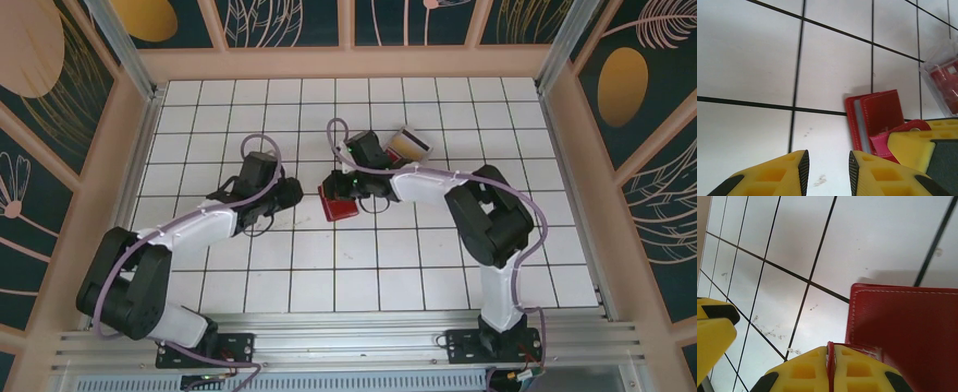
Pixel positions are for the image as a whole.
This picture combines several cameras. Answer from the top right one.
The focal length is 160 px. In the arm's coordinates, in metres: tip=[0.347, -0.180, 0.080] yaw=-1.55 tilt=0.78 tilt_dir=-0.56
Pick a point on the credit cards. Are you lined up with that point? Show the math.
Credit cards: pixel (952, 83)
Spot straight below the gripper: (793, 145)
Error right in the picture: about 0.237 m
Error up in the picture: about 0.083 m
Picture right, in the arm's axes = (cos(yaw), sin(yaw)) = (cos(-1.55), sin(-1.55)) = (0.021, -1.000)
Picture up, in the arm's axes = (-sin(yaw), cos(yaw)) = (1.000, 0.021)
Move = error right * picture right + error up * picture up = 0.237 * (0.021, -1.000) + 0.083 * (1.000, 0.021) = (0.088, -0.235) m
Goal = tip + move = (0.347, -0.180) + (0.088, -0.235) = (0.435, -0.415) m
Distance to move = sqrt(0.088^2 + (-0.235)^2) = 0.251 m
Lined up (within 0.02 m)? 0.251 >= 0.02, so no
